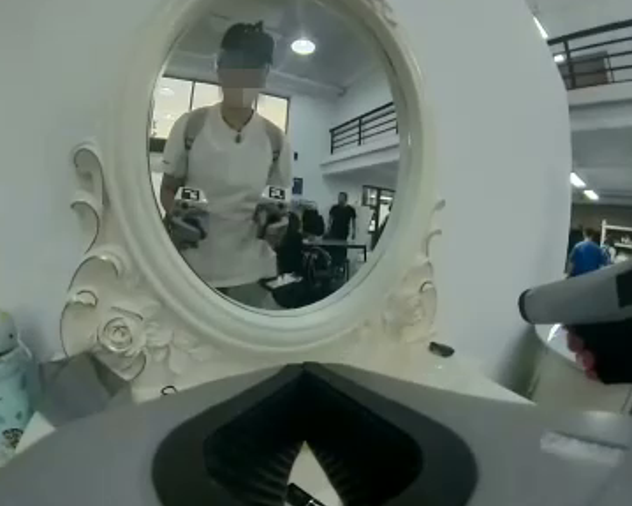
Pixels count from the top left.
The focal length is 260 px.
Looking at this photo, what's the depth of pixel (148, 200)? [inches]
roughly 11.5 in
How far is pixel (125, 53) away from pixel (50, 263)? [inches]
roughly 11.0 in
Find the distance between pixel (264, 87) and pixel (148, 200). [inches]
roughly 9.8 in
